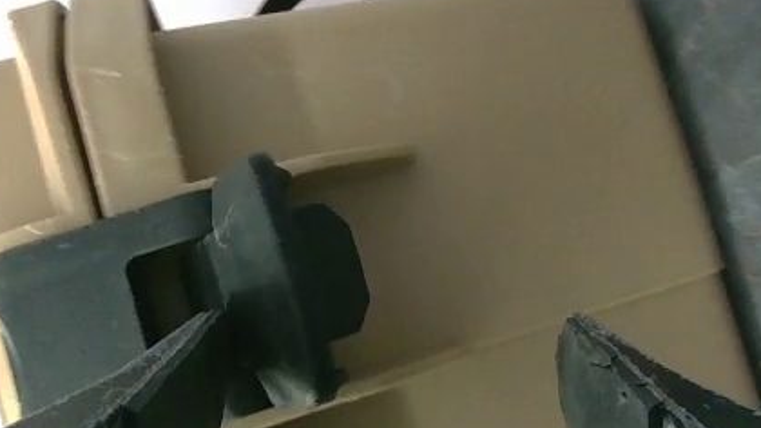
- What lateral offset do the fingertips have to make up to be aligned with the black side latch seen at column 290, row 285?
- Best guess: 0.8 inches left.
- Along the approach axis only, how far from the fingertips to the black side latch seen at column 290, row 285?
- 0.2 inches from the fingertips.
